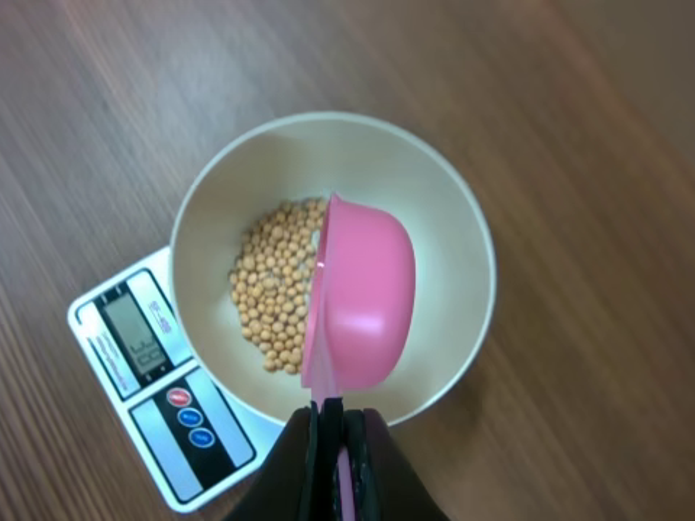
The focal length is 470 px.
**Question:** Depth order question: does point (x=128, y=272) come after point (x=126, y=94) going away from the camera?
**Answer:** no

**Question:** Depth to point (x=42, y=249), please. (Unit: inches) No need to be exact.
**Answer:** 13

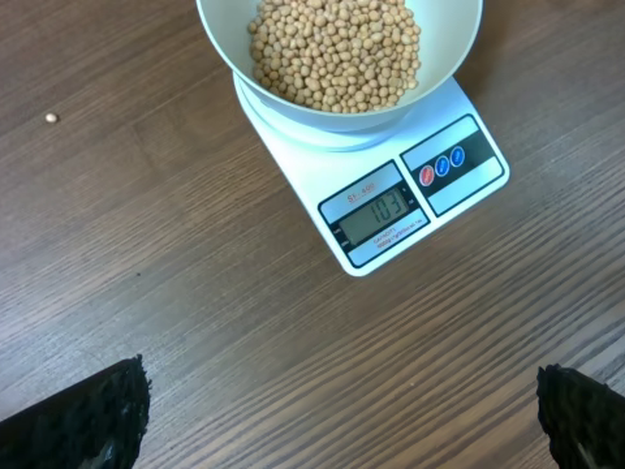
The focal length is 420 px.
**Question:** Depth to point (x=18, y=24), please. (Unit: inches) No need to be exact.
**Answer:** 14

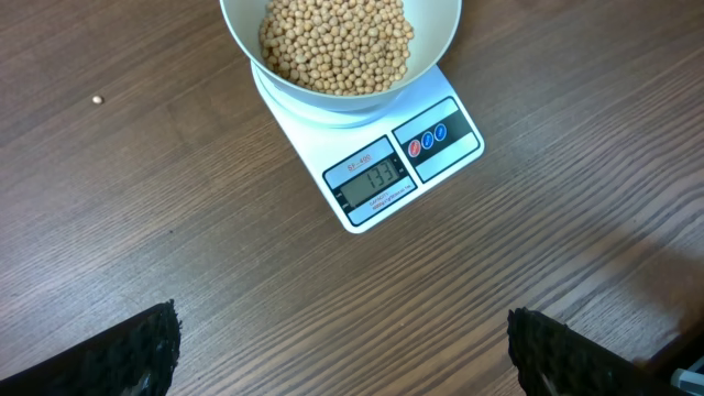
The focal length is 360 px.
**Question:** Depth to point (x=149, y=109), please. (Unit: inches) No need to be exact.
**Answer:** 13

